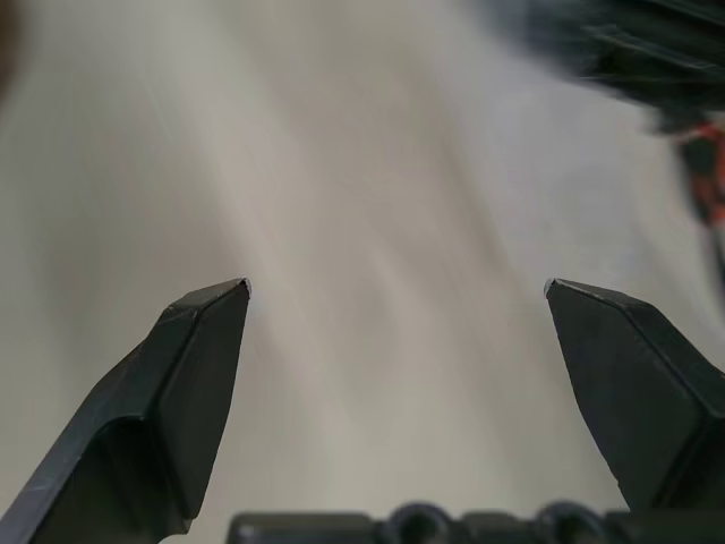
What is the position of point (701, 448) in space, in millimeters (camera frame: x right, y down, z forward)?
(46, 24, 60)

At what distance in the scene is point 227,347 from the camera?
0.273 ft

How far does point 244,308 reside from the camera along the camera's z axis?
0.097m

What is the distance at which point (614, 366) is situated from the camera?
0.251 ft

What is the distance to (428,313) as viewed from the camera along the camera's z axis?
0.195m

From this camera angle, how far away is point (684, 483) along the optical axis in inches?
2.48

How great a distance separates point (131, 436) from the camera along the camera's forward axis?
60 millimetres

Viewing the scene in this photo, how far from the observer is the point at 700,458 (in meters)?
0.061

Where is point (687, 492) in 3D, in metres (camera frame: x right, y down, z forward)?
(0.047, 0.032, 0.063)

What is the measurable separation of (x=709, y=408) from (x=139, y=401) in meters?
0.076

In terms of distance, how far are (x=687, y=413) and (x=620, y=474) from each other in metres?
0.018

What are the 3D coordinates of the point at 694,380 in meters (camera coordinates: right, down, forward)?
(0.047, 0.015, 0.063)

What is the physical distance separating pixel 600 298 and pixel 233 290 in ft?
0.238

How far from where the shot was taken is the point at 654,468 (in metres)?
0.066

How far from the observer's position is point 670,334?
7.2 centimetres

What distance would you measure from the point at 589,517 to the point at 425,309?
0.140 m
